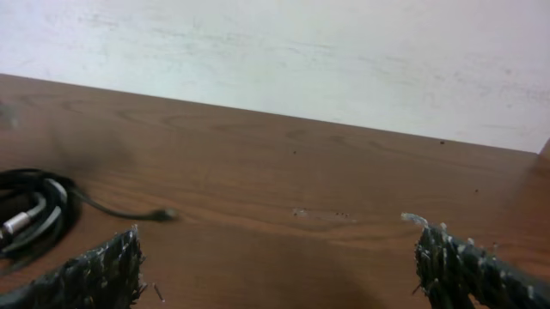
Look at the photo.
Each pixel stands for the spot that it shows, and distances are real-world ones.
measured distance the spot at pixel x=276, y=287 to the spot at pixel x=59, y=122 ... 0.457 m
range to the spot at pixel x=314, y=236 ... 0.326 m
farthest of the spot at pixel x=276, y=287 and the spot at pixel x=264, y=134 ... the spot at pixel x=264, y=134
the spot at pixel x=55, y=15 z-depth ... 0.549 m
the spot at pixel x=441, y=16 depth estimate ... 0.515 m
